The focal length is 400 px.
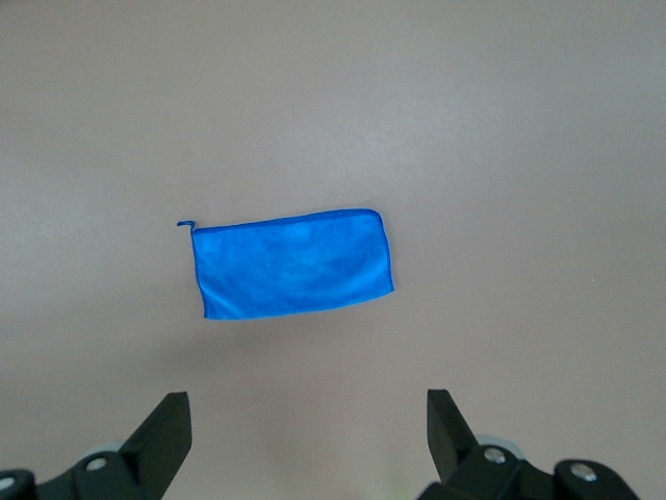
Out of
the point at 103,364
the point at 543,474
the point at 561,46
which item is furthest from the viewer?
the point at 103,364

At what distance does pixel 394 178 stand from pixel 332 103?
14.5 centimetres

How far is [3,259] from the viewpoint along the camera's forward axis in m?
0.621

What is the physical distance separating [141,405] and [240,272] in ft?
0.918

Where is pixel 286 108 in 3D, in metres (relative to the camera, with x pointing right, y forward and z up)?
(-0.073, 0.597, 0.212)

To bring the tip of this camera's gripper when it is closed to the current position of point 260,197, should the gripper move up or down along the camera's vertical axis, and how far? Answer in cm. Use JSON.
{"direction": "up", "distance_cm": 14.3}

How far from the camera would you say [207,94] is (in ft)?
1.948

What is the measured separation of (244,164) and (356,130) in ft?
0.578

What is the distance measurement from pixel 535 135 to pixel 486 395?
416mm

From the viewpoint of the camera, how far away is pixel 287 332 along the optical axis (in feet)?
2.104

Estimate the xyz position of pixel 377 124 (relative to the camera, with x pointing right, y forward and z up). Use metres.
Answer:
(0.062, 0.600, 0.190)

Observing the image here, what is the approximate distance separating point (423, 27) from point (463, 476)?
0.624 meters

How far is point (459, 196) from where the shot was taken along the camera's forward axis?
61.4 cm

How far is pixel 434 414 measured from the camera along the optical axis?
137 millimetres

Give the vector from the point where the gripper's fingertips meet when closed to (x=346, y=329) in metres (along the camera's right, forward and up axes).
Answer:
(0.027, 0.477, -0.064)

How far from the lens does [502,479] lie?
9.5 cm

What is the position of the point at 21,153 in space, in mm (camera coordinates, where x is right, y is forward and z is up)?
(-475, 602, 148)

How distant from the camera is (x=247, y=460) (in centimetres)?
66.9

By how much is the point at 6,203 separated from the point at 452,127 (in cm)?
68.7

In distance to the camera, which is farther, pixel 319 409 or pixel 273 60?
pixel 319 409

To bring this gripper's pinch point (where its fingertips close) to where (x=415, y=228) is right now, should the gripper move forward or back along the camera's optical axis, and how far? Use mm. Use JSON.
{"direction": "forward", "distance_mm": 457}

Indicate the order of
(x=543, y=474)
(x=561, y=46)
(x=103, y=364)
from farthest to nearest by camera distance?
(x=103, y=364) > (x=561, y=46) > (x=543, y=474)

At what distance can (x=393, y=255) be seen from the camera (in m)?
0.626

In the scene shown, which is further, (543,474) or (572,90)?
(572,90)

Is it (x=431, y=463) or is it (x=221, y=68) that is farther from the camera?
(x=431, y=463)

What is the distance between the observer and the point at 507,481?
3.74 inches

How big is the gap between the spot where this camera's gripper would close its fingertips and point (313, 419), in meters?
0.542
